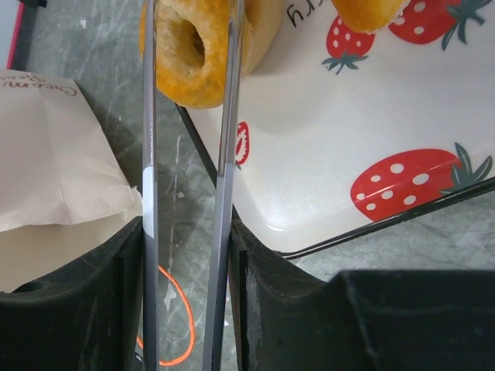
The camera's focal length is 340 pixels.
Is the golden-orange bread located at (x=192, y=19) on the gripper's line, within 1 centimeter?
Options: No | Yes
No
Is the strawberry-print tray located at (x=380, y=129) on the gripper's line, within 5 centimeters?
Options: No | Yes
No
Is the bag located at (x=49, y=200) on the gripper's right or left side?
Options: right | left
left
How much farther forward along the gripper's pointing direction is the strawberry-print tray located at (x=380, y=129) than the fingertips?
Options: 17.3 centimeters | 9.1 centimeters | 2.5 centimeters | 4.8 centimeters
9.1 centimeters
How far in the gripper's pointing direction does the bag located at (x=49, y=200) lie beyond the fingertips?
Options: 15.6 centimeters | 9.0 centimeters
9.0 centimeters
